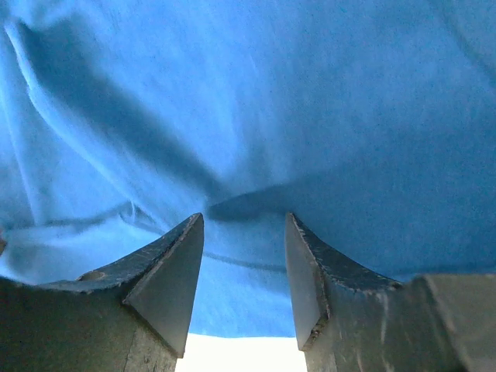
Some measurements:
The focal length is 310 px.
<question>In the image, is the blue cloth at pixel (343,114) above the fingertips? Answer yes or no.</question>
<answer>Yes.</answer>
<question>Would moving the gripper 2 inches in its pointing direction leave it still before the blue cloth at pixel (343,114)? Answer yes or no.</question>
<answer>No.</answer>
